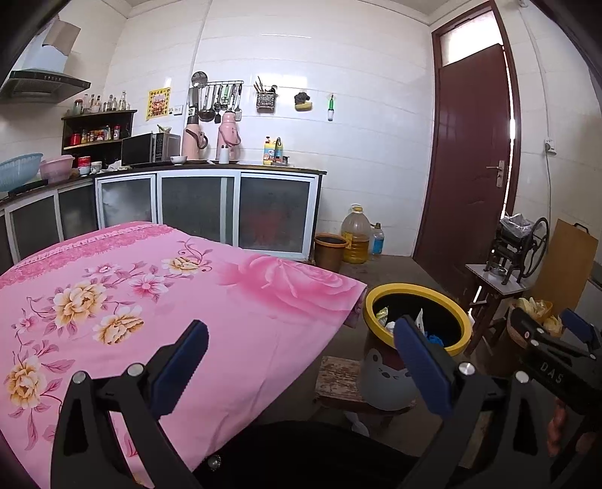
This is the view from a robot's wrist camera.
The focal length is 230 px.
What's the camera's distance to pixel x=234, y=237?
about 1.48 metres

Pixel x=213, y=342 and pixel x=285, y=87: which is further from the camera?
pixel x=285, y=87

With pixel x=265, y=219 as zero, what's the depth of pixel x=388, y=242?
about 0.71 metres

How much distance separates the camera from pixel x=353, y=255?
about 1.94 metres

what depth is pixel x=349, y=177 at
about 1.92 metres

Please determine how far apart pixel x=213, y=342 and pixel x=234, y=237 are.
about 1.28 metres

